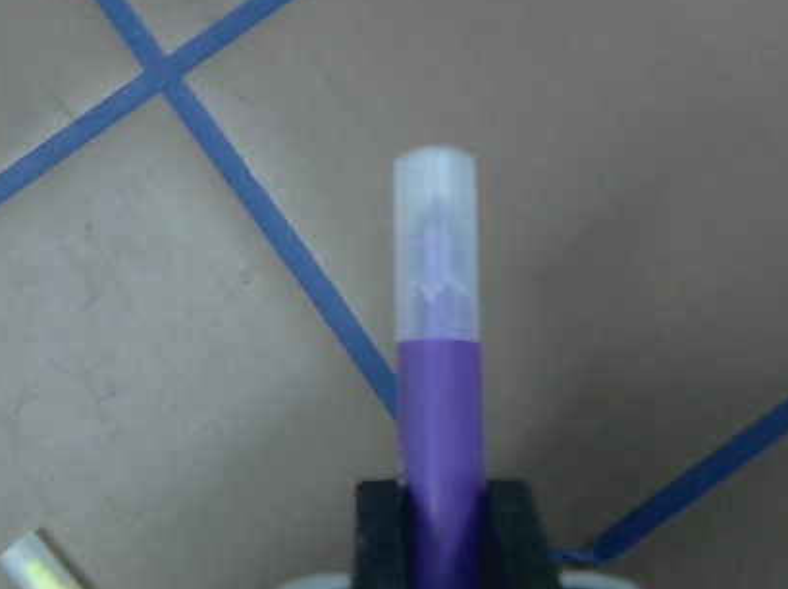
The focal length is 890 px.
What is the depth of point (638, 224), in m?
0.333
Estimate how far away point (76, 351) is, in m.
0.337
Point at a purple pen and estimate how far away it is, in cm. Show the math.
Location: (436, 176)
Opposite edges: (400, 407), (481, 405)
Span in the image = √((481 − 400)² + (407 − 405)²) = 81 px
Actual span ≈ 1.5 cm
Distance from the camera = focal length × actual span ÷ span in the image = 890 × 1.5 ÷ 81 = 16.5 cm
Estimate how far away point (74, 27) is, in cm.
34.7
